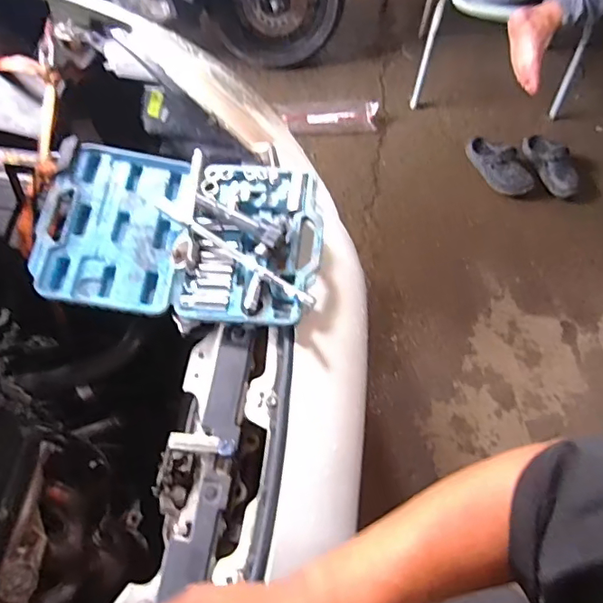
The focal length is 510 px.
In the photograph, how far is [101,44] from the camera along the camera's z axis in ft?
2.874

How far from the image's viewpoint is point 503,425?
141.4cm

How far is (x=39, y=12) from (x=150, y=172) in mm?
370

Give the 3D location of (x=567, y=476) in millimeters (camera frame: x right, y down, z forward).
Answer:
(166, 110, 315)

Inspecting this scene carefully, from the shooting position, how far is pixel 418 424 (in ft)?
4.646

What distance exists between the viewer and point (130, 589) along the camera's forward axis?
1.933 ft

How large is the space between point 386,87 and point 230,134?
138.3cm

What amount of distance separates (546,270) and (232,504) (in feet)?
4.467

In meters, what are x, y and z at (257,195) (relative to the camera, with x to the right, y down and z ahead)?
(-0.066, -0.156, 0.763)

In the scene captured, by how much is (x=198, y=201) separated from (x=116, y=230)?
12.5 centimetres

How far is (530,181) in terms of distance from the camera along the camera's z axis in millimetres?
1715

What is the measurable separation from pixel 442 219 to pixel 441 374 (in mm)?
545

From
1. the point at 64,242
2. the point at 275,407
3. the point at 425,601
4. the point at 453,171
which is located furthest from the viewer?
the point at 453,171

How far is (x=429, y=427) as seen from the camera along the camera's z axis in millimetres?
1415

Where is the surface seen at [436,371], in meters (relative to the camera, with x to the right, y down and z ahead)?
(0.393, 0.203, 1.481)

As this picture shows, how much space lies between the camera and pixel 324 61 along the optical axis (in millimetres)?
2126

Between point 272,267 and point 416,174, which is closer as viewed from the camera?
point 272,267

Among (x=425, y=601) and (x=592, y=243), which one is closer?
(x=425, y=601)

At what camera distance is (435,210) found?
1.738m

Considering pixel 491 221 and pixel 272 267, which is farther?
pixel 491 221

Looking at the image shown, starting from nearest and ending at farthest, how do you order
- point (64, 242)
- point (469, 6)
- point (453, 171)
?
1. point (64, 242)
2. point (469, 6)
3. point (453, 171)

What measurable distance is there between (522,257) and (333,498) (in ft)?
4.083

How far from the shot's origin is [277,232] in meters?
0.698
